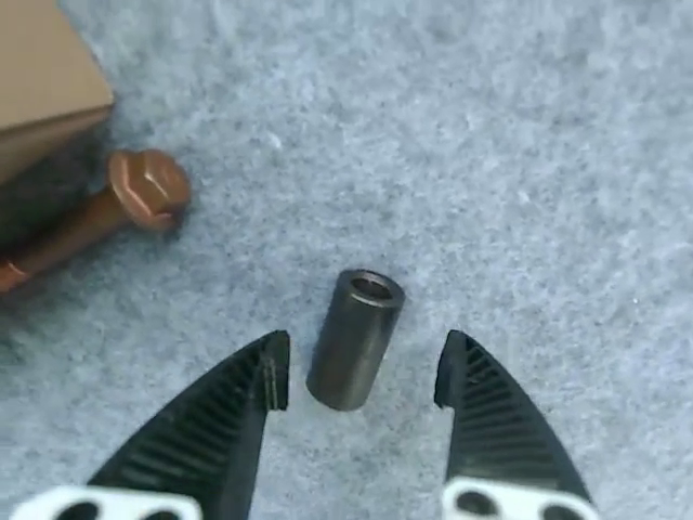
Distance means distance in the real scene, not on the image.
Input: distance between the spot at 269,80 and the spot at 343,144?
Output: 0.9 inches
Input: Compute the depth of the spot at 379,338 in camera coordinates.
Output: 4.9 inches
Input: In terms of depth, which comes first from the camera: the spot at 213,476 or the spot at 343,144?
Output: the spot at 213,476
